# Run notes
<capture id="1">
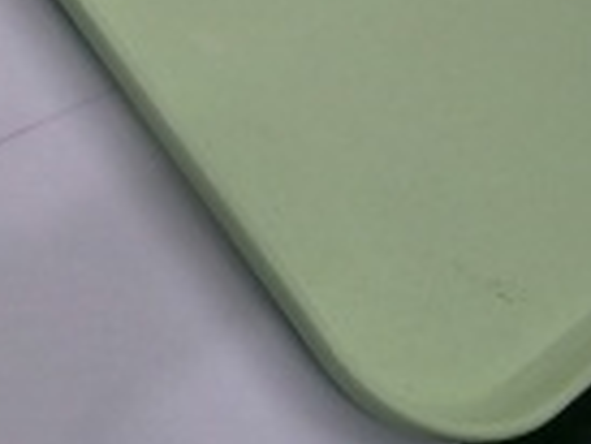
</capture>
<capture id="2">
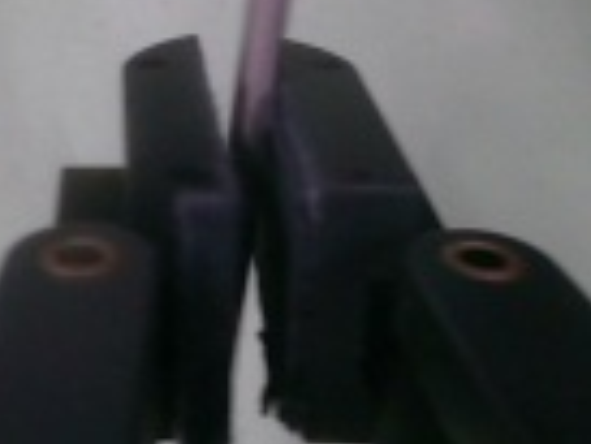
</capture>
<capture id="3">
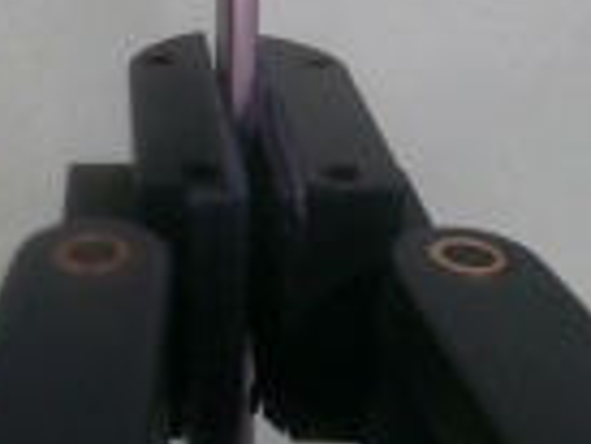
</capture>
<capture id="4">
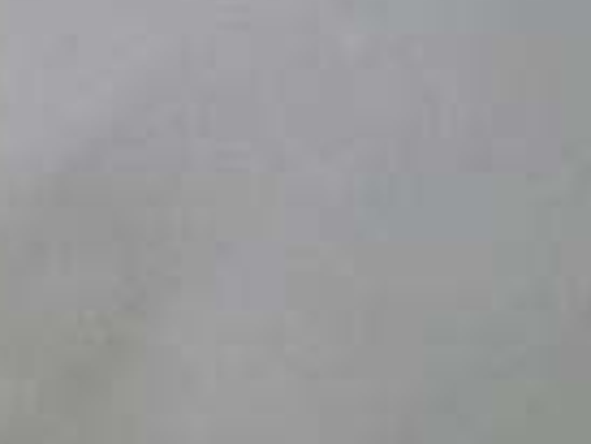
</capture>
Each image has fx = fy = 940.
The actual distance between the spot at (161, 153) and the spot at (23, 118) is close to 33mm.
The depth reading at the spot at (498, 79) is 259mm.
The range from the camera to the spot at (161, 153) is 215mm.
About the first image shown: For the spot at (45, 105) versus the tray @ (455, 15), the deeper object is the tray @ (455, 15).
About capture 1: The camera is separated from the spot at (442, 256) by 221mm.
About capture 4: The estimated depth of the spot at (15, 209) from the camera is 196mm.
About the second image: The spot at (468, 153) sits 164mm from the camera.
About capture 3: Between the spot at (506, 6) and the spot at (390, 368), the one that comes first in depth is the spot at (390, 368).
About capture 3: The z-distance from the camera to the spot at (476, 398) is 67mm.
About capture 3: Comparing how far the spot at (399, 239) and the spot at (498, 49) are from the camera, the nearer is the spot at (399, 239).
